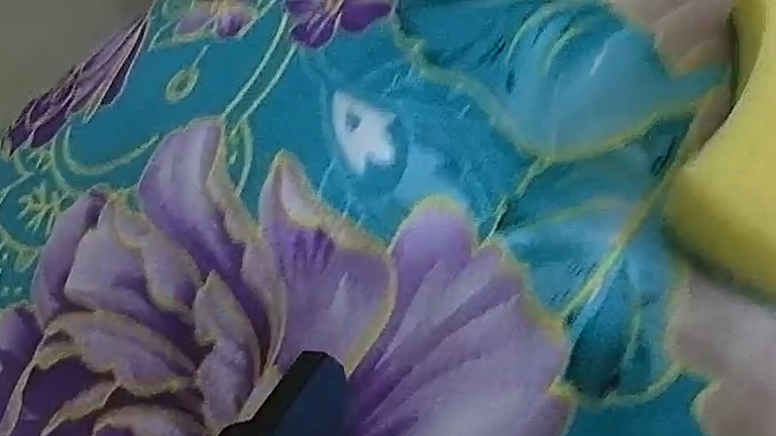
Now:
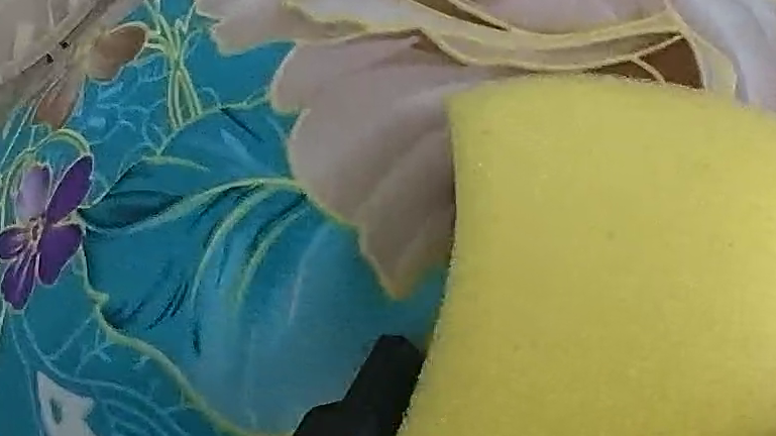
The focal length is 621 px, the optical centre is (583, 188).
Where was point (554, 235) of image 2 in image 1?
out of view
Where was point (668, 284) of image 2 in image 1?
out of view
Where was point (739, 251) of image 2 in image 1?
out of view
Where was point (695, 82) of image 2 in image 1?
out of view
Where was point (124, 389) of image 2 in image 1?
[434, 108]
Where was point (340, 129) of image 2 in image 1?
out of view
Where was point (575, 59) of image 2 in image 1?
out of view
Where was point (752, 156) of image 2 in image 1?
out of view
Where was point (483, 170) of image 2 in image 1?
out of view
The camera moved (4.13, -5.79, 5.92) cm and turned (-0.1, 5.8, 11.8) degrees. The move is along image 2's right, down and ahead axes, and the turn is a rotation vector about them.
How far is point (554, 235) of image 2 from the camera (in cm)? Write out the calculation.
Same point in image 1: out of view, so can't triangulate
Depth ≈ 9.6 cm
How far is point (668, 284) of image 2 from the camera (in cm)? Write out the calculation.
Same point in image 1: out of view, so can't triangulate
Depth ≈ 9.4 cm
